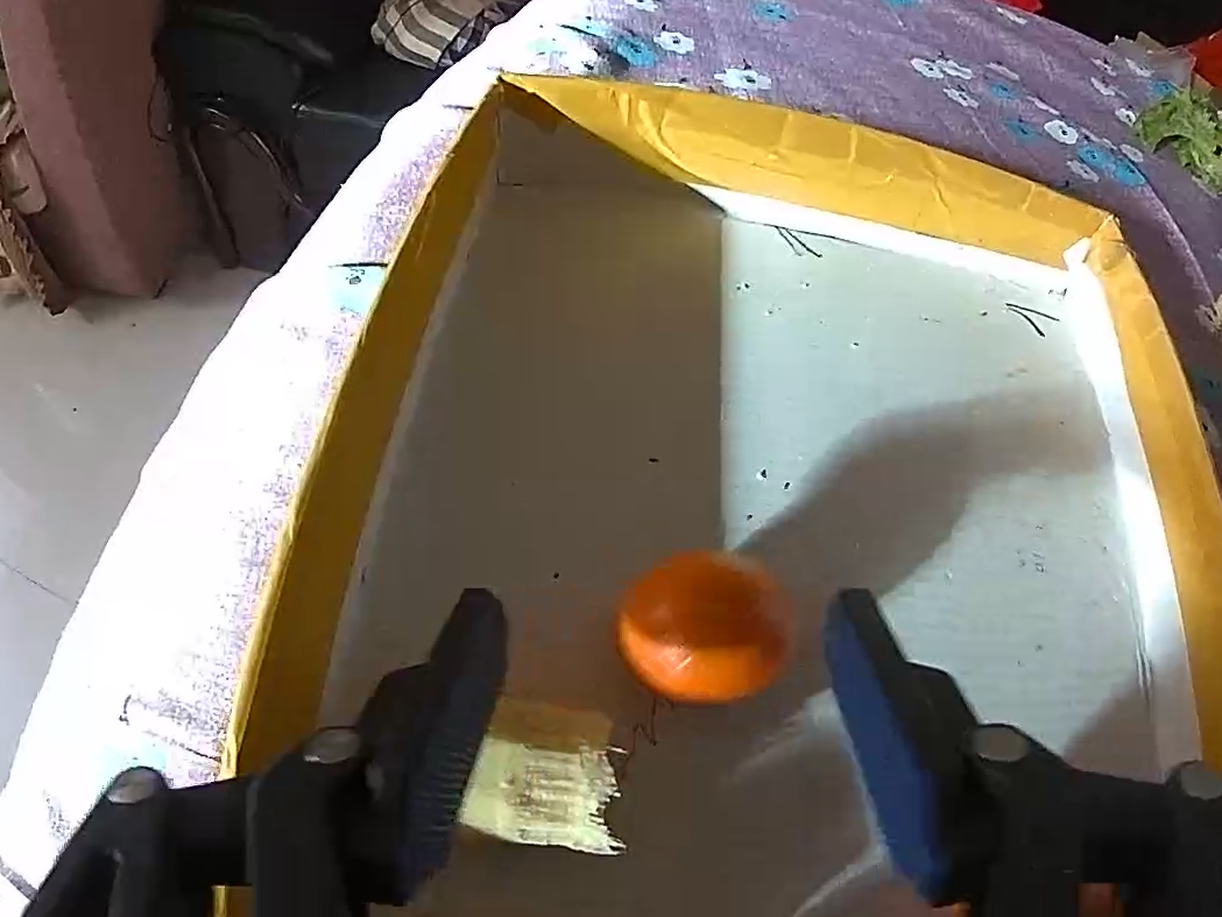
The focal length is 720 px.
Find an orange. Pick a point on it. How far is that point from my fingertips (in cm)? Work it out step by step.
Where the fingertips would meet: at (666, 605), depth ≈ 13.1 cm
Orange: at (707, 620), depth ≈ 13.1 cm
Forward = object depth - fingertip depth = 13.1 - 13.1 = 0.0 cm
Right of the fingertips ≈ 0.8 cm
Down from the fingertips ≈ 0.3 cm
Straight-line distance = √(forward² + right² + down²) = √(0.0² + 0.8² + 0.3²) = 0.9 cm
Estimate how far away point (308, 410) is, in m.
0.174
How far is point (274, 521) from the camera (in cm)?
15.5
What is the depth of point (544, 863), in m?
0.126
